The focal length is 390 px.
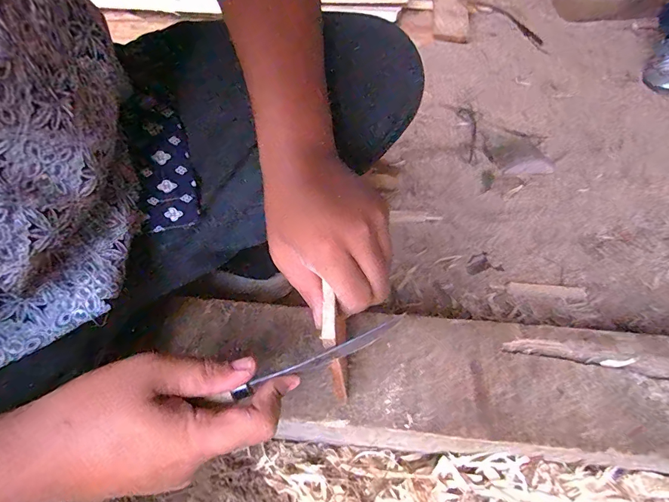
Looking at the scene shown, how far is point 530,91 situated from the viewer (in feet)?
3.515

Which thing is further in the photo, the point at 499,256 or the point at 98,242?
the point at 499,256

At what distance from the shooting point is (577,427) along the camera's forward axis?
1.160 feet

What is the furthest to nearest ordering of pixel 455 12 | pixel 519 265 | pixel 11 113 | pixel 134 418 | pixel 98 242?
pixel 455 12, pixel 519 265, pixel 98 242, pixel 134 418, pixel 11 113

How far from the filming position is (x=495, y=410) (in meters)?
0.362

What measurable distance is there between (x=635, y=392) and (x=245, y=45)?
46.5 cm

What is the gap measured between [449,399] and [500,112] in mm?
899

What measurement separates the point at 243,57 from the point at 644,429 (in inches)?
18.43

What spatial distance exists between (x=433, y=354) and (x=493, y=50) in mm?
1174

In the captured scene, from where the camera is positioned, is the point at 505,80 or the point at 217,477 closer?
the point at 217,477

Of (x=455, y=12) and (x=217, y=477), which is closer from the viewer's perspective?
(x=217, y=477)

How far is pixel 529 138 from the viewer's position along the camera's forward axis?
36.87 inches

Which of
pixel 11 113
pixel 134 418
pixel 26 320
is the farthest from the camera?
pixel 26 320

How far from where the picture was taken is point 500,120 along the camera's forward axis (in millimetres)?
1008

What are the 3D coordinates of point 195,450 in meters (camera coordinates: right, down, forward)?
(-0.076, 0.109, 0.214)

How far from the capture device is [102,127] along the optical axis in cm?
24.1

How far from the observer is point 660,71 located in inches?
44.12

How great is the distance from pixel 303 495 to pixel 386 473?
88 millimetres

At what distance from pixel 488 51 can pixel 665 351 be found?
3.656 ft

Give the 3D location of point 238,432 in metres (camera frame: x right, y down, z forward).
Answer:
(-0.054, 0.103, 0.221)

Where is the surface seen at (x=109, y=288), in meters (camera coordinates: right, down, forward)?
(-0.158, 0.027, 0.274)

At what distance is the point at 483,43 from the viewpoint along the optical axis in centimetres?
124.8

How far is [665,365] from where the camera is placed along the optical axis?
39.1 centimetres
